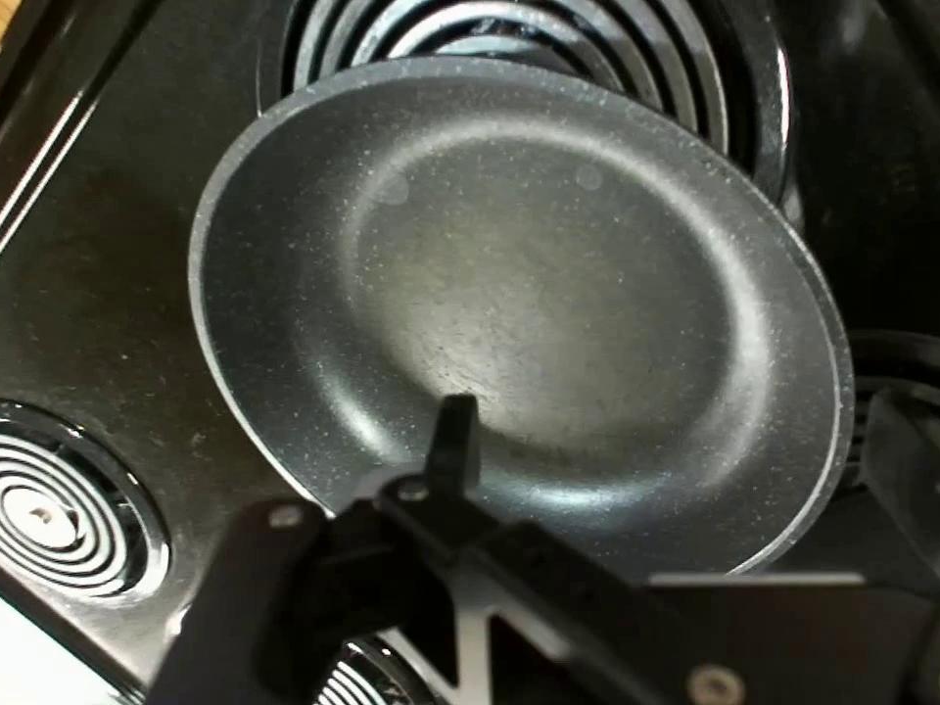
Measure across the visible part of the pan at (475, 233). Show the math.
True size ≈ 25.5 cm
Edges: (193, 235), (850, 382)
Size in the image = √((850 − 193)² + (382 − 235)²) = 673 px
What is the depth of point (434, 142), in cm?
30.0
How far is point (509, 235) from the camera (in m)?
0.317
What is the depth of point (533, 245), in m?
0.316
